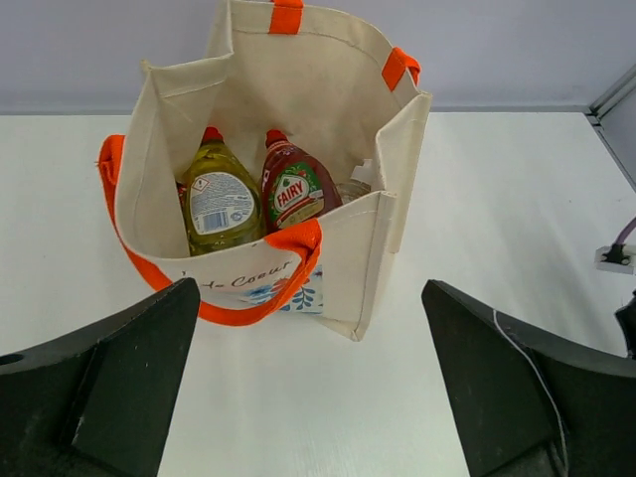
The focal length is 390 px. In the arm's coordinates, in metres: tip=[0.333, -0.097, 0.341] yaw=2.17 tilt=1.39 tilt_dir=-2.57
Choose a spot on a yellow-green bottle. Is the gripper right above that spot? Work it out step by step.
Yellow-green bottle: at (224, 213)
Where the gripper would land: (261, 403)
Gap right in the picture ≈ -0.062 m
Gap up in the picture ≈ 0.182 m
Picture right, in the arm's axes = (cos(yaw), sin(yaw)) = (cos(2.17), sin(2.17)) = (-0.564, 0.826)
Picture up, in the arm's axes = (-sin(yaw), cos(yaw)) = (-0.826, -0.564)
Move = gap right × picture right + gap up × picture up = -0.062 × (-0.564, 0.826) + 0.182 × (-0.826, -0.564) = (-0.115, -0.154) m
Target = tip + move = (0.333, -0.097) + (-0.115, -0.154) = (0.218, -0.251) m
Length of the move = √((-0.115)² + (-0.154)²) = 0.192 m
Lined up (within 0.02 m)? 0.192 ≥ 0.02, so no
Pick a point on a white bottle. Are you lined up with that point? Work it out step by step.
White bottle: at (356, 188)
Where the gripper would land: (261, 403)
Gap right in the picture ≈ 0.085 m
Gap up in the picture ≈ 0.225 m
Picture right, in the arm's axes = (cos(yaw), sin(yaw)) = (cos(2.17), sin(2.17)) = (-0.564, 0.826)
Picture up, in the arm's axes = (-sin(yaw), cos(yaw)) = (-0.826, -0.564)
Move = gap right × picture right + gap up × picture up = 0.085 × (-0.564, 0.826) + 0.225 × (-0.826, -0.564) = (-0.234, -0.057) m
Target = tip + move = (0.333, -0.097) + (-0.234, -0.057) = (0.099, -0.154) m
Length of the move = √((-0.234)² + (-0.057)²) = 0.241 m
Lined up (within 0.02 m)? 0.241 ≥ 0.02, so no
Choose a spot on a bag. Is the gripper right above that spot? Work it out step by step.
Bag: at (312, 74)
Where the gripper would land: (261, 403)
Gap right in the picture ≈ 0.021 m
Gap up in the picture ≈ 0.344 m
Picture right, in the arm's axes = (cos(yaw), sin(yaw)) = (cos(2.17), sin(2.17)) = (-0.564, 0.826)
Picture up, in the arm's axes = (-sin(yaw), cos(yaw)) = (-0.826, -0.564)
Move = gap right × picture right + gap up × picture up = 0.021 × (-0.564, 0.826) + 0.344 × (-0.826, -0.564) = (-0.296, -0.177) m
Target = tip + move = (0.333, -0.097) + (-0.296, -0.177) = (0.037, -0.274) m
Length of the move = √((-0.296)² + (-0.177)²) = 0.345 m
Lined up (within 0.02 m)? 0.345 ≥ 0.02, so no
